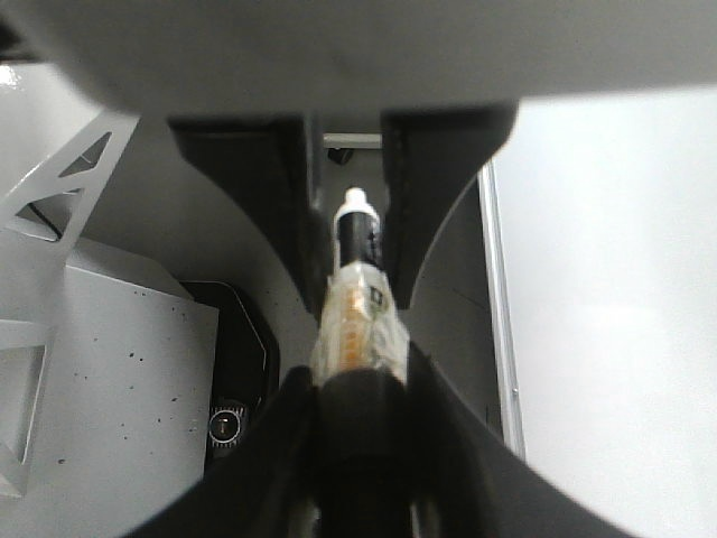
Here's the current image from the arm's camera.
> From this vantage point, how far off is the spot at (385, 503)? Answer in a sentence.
The z-distance from the camera to the spot at (385, 503) is 9.3 centimetres.
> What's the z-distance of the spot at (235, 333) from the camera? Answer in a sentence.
The distance between the camera and the spot at (235, 333) comes out to 98.1 centimetres.
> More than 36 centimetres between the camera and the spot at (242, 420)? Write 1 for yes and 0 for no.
1
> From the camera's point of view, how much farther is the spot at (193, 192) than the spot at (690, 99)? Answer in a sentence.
With the spot at (690, 99) set to zero depth, the spot at (193, 192) sits at 87.7 centimetres.
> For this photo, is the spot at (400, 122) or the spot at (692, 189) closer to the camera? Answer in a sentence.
In the comparison between the spot at (400, 122) and the spot at (692, 189), the closer to the camera is the spot at (400, 122).
